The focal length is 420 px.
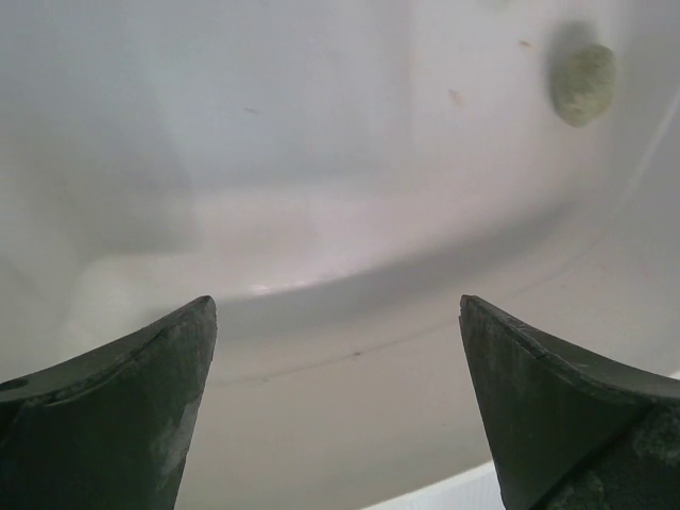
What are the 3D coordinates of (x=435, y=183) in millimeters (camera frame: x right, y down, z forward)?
(41, -32, 183)

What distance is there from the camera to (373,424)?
0.175 metres

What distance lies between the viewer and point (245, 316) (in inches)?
7.28

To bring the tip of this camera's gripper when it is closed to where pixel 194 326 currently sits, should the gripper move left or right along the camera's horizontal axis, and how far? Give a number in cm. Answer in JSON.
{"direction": "left", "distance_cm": 4.4}

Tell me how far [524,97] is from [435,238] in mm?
72

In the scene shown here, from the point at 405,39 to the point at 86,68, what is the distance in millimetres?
111

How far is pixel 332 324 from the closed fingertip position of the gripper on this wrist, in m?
0.052

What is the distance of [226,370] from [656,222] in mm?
198

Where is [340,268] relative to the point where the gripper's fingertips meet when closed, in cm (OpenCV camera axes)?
(0.1, -1.3, 3.9)

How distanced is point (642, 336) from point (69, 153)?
23.2 cm

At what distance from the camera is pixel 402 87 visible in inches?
6.37

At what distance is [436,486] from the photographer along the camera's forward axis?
0.495 ft

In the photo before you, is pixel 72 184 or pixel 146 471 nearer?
pixel 146 471

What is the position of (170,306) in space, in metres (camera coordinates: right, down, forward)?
(-0.073, 0.021, 0.174)

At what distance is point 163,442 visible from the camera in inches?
4.16

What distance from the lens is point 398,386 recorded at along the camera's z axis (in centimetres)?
19.0

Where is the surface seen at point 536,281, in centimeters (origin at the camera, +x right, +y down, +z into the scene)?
(10.0, 1.3, 21.3)

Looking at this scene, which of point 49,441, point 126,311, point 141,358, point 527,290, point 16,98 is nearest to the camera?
point 49,441

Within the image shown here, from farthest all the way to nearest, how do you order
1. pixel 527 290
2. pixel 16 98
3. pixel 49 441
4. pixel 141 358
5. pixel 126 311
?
pixel 527 290 > pixel 126 311 > pixel 16 98 > pixel 141 358 > pixel 49 441

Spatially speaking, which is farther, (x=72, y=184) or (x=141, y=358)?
(x=72, y=184)

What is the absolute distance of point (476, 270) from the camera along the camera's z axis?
0.208 metres

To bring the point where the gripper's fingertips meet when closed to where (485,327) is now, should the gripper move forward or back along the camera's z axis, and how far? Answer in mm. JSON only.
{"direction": "back", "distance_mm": 25}

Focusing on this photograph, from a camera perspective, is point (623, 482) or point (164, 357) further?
point (164, 357)

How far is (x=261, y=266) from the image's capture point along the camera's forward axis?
0.582 ft

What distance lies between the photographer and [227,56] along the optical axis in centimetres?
14.2

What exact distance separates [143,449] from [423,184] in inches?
5.56

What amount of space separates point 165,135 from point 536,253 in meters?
0.179
